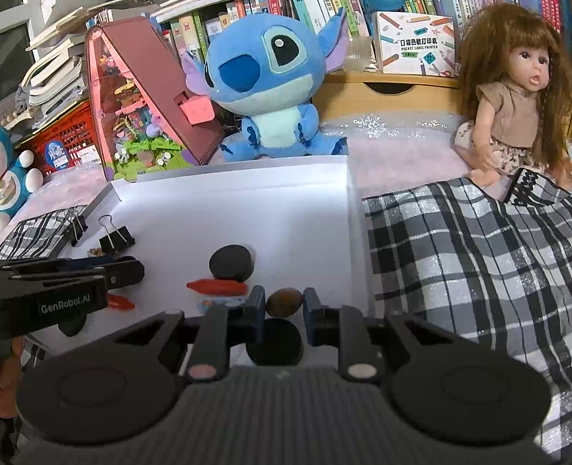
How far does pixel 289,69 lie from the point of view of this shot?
The camera is 24.1cm from pixel 289,69.

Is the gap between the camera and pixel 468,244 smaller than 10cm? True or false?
false

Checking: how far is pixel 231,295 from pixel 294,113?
Around 21.2cm.

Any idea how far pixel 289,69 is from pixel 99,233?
I'd say 27.8cm.

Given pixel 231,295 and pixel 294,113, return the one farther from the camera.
The farther one is pixel 294,113.

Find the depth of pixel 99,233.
The camera is 26.7cm from pixel 99,233.

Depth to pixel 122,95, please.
It's 29.4cm away.

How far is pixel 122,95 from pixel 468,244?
About 43.3cm.

